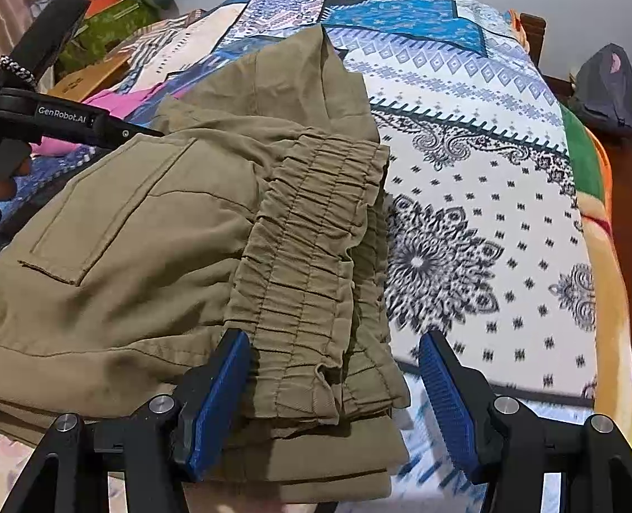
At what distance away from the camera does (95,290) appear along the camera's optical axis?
0.387 feet

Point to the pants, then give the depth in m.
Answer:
(166, 269), 0.128 m

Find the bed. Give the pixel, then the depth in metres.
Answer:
(478, 230), 0.208 metres

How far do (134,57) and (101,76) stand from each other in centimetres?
17.0

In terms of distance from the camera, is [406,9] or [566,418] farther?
[406,9]

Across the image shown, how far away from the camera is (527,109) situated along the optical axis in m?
0.261

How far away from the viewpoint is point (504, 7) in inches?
39.36

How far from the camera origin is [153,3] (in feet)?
4.182

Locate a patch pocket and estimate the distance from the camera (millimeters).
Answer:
(132,208), 137 millimeters

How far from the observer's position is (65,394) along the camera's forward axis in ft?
0.319

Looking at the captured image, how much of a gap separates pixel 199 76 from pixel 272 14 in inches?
12.88

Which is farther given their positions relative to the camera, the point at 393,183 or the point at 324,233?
the point at 393,183

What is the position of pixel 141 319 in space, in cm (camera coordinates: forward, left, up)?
(12.2, 6.9, -2.5)

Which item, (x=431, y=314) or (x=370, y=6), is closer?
(x=431, y=314)

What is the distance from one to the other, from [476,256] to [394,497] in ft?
0.480

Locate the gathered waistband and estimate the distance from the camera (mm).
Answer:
(311, 269), 141 mm

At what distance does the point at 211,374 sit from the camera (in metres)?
0.089

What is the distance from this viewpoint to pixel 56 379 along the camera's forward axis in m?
0.098

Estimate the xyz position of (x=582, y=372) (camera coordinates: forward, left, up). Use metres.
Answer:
(0.141, -0.146, -0.065)

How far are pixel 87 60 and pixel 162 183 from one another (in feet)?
5.815

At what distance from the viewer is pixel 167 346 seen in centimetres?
11.8
